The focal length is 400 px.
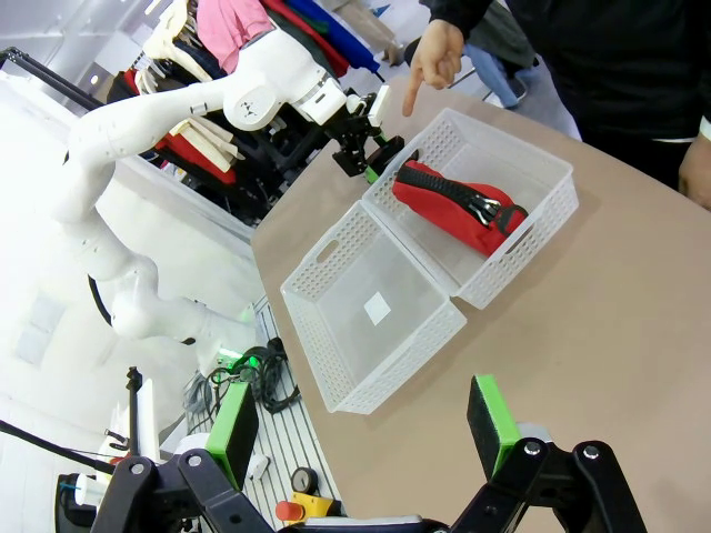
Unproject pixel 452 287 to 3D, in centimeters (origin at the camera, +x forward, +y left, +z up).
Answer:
(50.8, -12.5, -1.7)

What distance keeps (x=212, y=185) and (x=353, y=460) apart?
6.687 ft

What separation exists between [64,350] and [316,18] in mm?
2265

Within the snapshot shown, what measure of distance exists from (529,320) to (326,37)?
5.814 ft

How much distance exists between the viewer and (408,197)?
1.966 ft

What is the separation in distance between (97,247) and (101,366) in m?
1.777

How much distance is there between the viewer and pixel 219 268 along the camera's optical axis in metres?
2.076

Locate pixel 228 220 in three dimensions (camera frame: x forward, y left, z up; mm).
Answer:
(2375, 779, 329)

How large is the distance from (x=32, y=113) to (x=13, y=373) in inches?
60.19

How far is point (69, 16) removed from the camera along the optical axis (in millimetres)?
2643

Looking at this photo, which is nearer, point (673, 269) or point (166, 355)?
point (673, 269)

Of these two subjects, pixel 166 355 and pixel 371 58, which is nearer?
pixel 371 58

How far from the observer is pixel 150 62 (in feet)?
5.200

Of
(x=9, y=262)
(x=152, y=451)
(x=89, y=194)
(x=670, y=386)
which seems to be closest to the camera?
(x=670, y=386)

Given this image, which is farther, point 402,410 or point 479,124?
point 479,124

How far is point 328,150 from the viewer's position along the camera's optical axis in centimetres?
100.9

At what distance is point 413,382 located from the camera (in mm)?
522

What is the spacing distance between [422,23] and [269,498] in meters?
3.860

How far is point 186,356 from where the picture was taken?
235.0cm

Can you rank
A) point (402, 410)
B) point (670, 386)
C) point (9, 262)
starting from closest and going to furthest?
point (670, 386) → point (402, 410) → point (9, 262)

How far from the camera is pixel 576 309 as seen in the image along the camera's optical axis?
41.3 cm

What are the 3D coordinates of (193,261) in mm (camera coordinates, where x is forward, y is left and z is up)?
(1989, 842, 66)

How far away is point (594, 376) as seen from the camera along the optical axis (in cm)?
36.4
